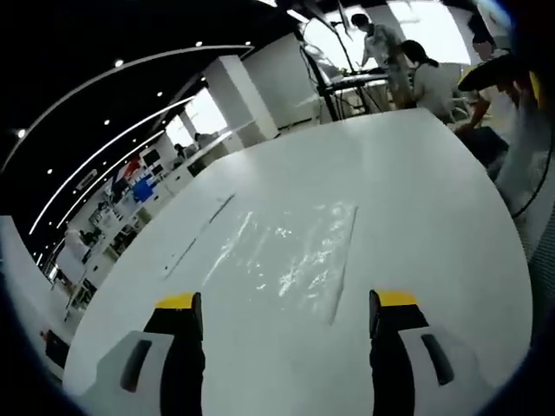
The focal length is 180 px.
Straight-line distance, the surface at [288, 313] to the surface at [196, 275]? ~19.3 centimetres
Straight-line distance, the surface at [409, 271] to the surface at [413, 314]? ~10.6 centimetres
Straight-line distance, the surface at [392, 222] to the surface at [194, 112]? ~602.9 centimetres
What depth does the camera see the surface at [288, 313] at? ~17.0 centimetres
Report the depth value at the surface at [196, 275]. ~28.2 centimetres
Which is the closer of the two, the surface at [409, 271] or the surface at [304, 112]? the surface at [409, 271]
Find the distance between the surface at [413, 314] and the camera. ~6.0 centimetres
